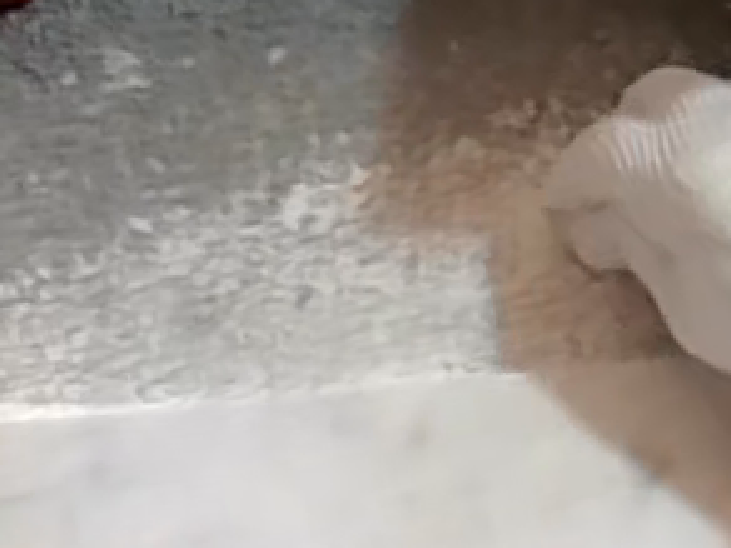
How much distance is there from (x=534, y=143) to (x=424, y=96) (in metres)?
0.041

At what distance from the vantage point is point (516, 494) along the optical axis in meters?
0.422

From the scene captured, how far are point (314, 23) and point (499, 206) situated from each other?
0.096 m

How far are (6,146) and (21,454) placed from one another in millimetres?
114

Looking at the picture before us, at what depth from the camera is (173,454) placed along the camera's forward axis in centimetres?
42.8

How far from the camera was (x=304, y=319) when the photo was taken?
45.8 cm

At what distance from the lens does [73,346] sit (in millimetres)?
453

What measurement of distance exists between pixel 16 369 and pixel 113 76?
11.1 centimetres

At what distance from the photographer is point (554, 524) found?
419mm

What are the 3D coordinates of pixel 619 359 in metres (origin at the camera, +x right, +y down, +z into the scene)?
(0.077, 0.026, 0.452)

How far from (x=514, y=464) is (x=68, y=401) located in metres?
0.135

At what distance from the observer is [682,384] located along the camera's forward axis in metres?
0.445

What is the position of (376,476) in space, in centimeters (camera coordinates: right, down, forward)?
(0.3, 5.8, 42.4)

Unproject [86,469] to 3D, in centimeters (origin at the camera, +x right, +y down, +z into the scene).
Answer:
(-8.1, 5.6, 42.6)

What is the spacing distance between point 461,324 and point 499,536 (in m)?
0.071

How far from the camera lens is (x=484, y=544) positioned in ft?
1.365

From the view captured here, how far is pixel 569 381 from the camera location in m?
0.444

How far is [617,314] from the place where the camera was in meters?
0.463
